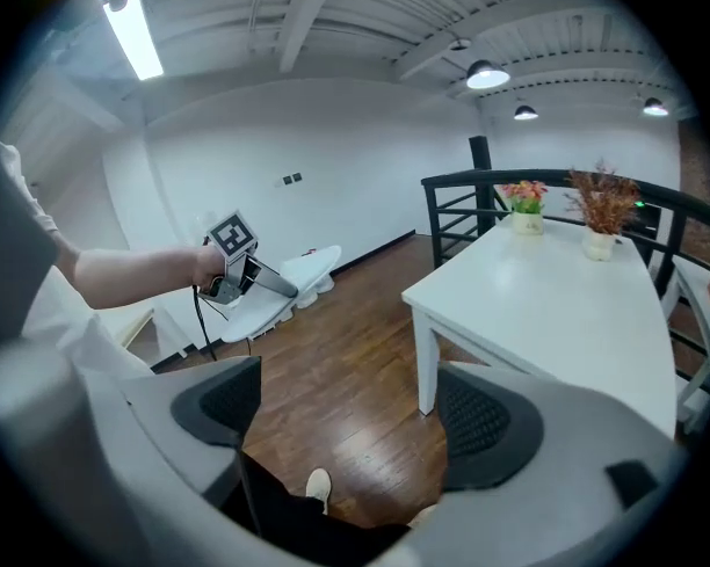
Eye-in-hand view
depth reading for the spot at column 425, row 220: 3.00 m.
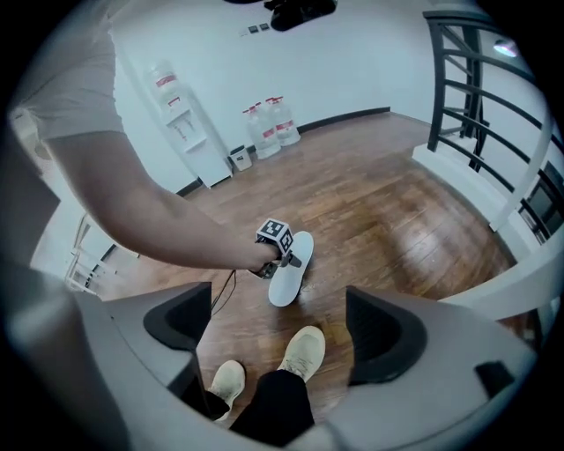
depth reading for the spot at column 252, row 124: 1.10 m.
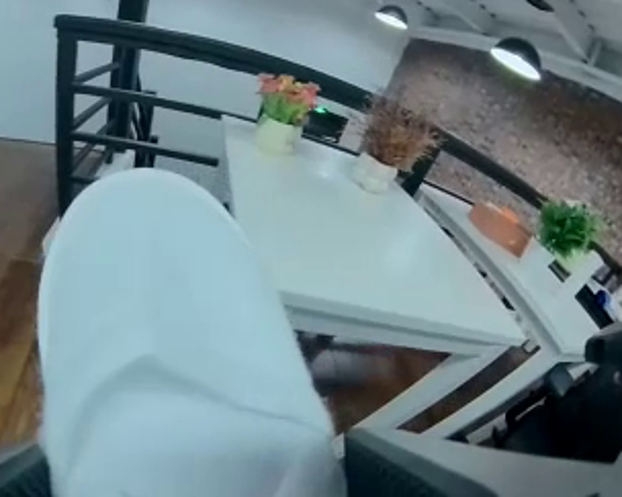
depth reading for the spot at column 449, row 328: 0.52 m.
